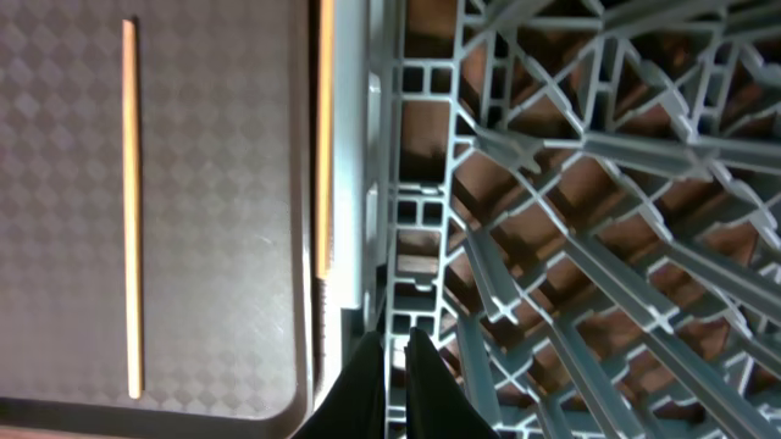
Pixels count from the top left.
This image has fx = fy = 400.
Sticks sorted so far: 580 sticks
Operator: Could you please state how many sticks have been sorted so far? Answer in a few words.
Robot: 580 sticks
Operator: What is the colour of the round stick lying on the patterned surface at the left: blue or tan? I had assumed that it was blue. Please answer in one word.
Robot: Tan
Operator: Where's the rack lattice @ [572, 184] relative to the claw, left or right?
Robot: Right.
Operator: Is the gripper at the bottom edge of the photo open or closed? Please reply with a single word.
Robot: Closed
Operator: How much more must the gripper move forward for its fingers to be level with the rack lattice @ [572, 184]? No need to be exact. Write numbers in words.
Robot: Thirteen centimetres.
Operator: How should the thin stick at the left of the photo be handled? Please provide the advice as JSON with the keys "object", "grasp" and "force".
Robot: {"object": "thin stick at the left", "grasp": "pinch across its narrow width near the middle", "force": "gentle, to avoid snapping it"}
